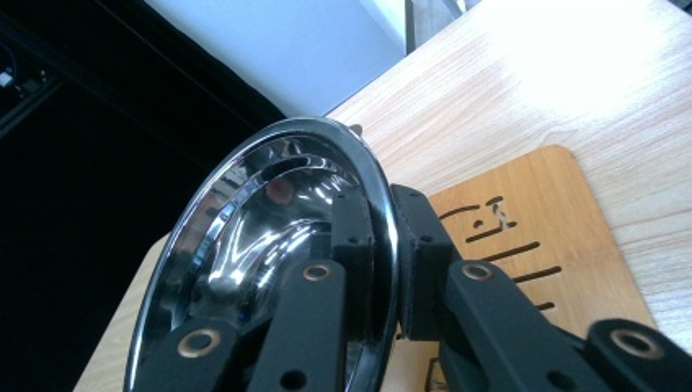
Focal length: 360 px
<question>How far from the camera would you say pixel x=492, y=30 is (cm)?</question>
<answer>Estimated at 30.1cm.</answer>
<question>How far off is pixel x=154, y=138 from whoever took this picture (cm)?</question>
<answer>I'd say 142.1cm.</answer>
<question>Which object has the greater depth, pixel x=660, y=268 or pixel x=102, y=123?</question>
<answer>I think pixel x=102, y=123.</answer>
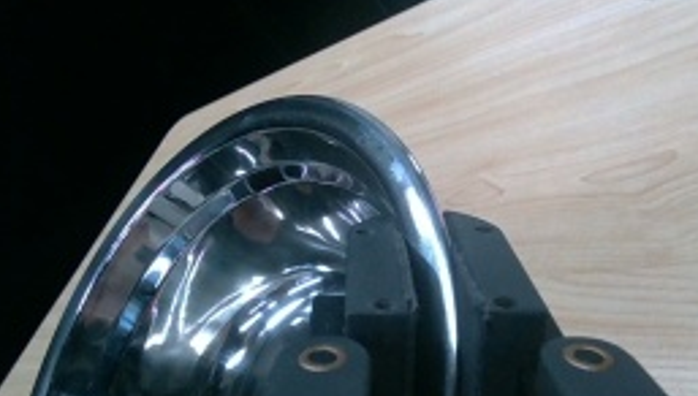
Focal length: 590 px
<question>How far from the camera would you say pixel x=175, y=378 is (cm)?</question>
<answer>Estimated at 18.1cm.</answer>
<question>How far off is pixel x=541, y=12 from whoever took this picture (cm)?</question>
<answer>I'd say 34.5cm.</answer>
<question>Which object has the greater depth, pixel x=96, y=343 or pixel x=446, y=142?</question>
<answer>I think pixel x=446, y=142.</answer>
